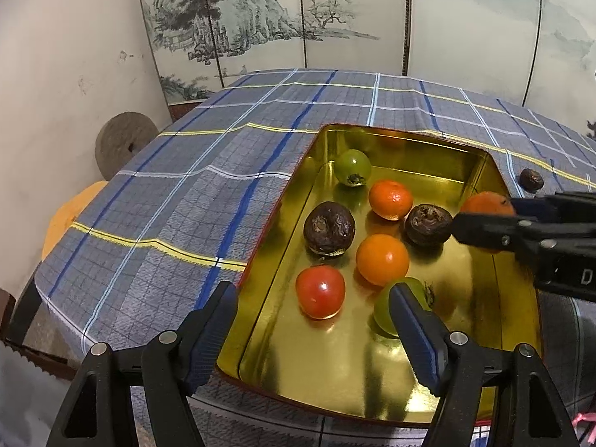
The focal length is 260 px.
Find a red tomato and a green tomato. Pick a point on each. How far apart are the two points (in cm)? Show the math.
Red tomato: at (320, 292), depth ≈ 14.9 cm
Green tomato: at (352, 167), depth ≈ 23.0 cm
Offset in the image plane ≈ 9.5 cm
Depth offset = 23.0 - 14.9 = 8.1 cm
Total distance = √(offset in the image plane² + depth offset²) = √(9.5² + 8.1²) = 12.5 cm
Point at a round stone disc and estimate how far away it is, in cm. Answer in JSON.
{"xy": [122, 147], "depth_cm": 115.6}
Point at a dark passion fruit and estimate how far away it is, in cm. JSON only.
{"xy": [531, 179], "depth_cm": 22.9}
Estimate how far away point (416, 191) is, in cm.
24.4
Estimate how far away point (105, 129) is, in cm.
103.1
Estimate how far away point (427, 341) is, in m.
0.071
